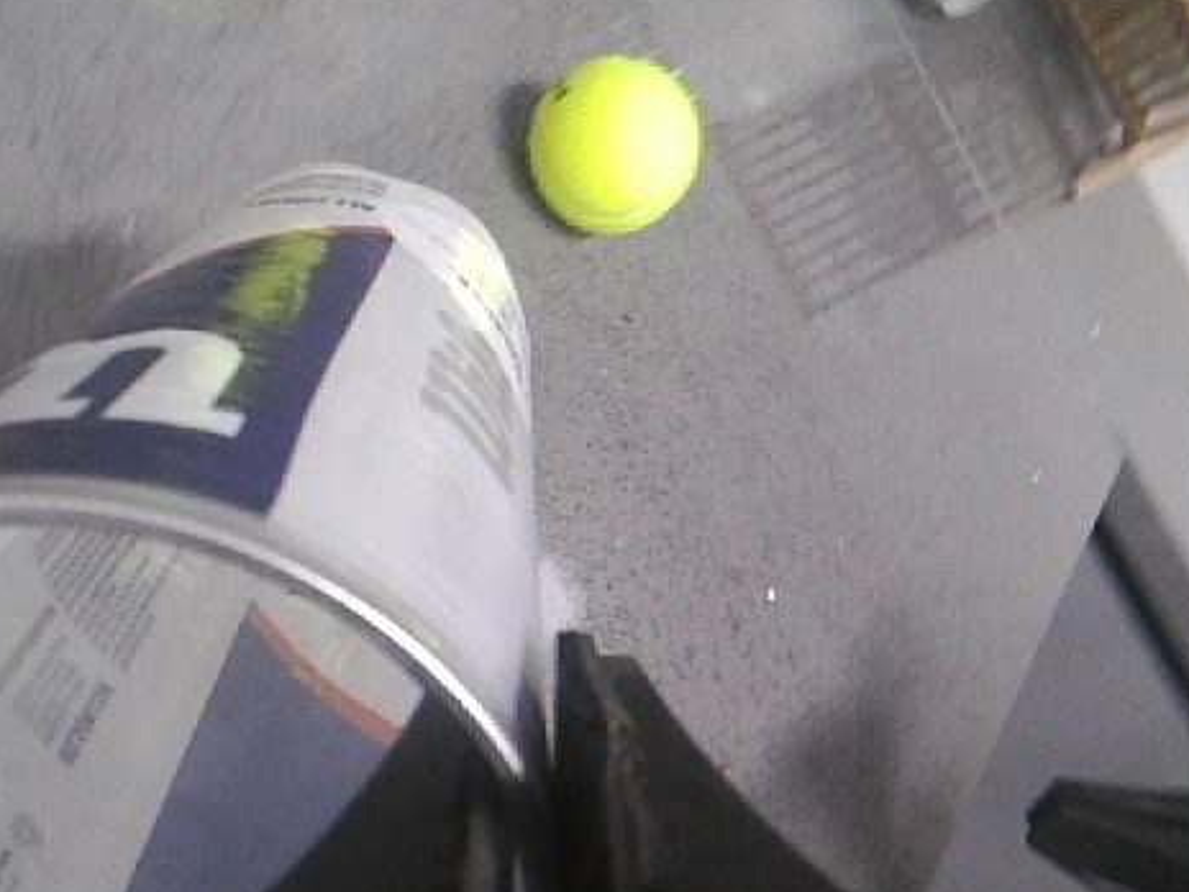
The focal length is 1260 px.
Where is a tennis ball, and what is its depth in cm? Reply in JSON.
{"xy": [613, 144], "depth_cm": 46.1}
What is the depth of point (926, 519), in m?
0.65
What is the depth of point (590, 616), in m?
0.43
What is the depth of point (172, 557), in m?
0.18
